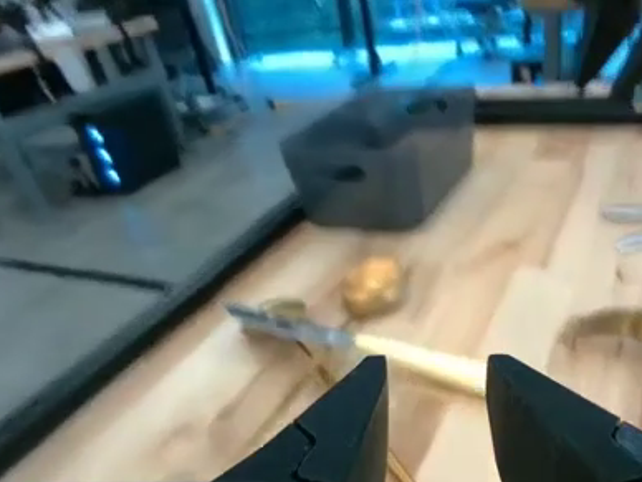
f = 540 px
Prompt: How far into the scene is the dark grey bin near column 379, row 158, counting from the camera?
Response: 47.1cm

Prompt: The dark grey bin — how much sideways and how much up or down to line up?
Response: left: 1.8cm, up: 0.0cm

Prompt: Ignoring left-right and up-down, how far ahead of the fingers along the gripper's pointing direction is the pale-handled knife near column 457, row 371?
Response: 18.5cm

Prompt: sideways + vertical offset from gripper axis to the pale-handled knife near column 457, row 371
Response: right: 3.1cm, down: 10.0cm

